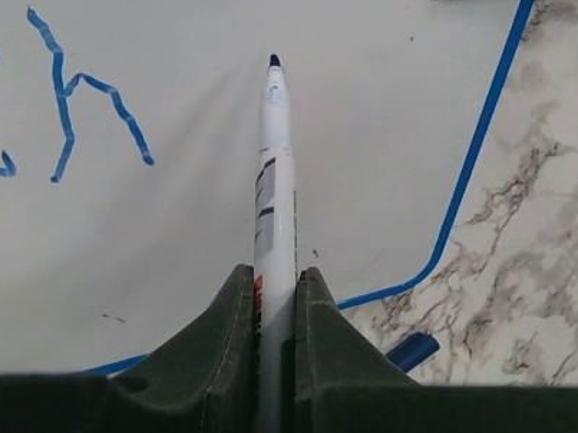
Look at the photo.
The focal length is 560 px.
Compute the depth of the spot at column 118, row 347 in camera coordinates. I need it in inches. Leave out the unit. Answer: 8.8
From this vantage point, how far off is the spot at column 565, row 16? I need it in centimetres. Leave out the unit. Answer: 41.1
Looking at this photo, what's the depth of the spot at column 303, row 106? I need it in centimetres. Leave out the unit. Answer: 18.6
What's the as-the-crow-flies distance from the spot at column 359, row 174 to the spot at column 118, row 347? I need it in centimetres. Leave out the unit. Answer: 11.6
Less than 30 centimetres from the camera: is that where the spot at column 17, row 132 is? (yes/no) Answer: Yes.
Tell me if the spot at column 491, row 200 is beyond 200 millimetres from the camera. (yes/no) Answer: Yes.
